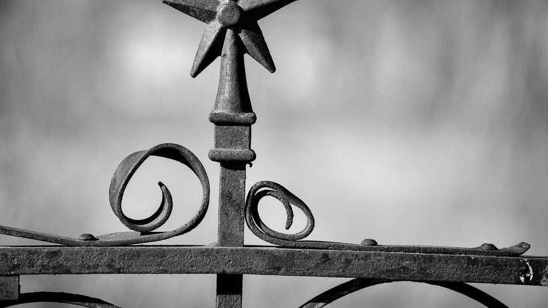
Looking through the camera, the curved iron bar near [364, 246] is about 0.789 m away.
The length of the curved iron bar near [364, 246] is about 0.214 m.
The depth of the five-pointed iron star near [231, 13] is 0.780 m.
